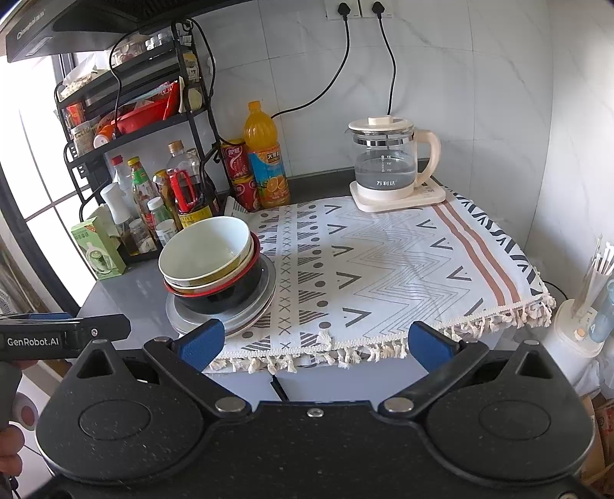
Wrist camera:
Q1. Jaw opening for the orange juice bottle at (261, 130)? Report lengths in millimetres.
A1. ~77 millimetres

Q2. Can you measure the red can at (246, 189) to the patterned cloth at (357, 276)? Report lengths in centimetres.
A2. ~39.7 centimetres

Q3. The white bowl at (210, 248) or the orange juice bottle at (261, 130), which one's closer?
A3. The white bowl

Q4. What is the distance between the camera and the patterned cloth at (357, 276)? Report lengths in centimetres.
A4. ~49.4 centimetres

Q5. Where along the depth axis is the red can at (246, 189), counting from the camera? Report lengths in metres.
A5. ~0.721 metres

